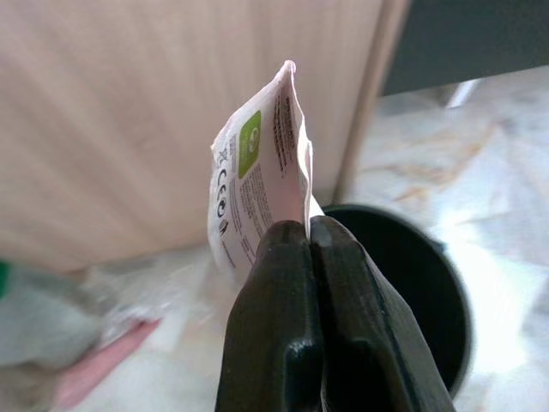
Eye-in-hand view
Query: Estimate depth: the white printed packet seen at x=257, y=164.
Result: It's about 14.4 cm away.
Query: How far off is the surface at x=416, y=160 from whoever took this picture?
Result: Roughly 84.2 cm from the viewpoint.
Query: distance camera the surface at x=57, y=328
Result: Roughly 78.2 cm.
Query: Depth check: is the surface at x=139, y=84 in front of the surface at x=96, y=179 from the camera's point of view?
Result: Yes.
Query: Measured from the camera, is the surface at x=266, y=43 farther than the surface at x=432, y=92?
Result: No.
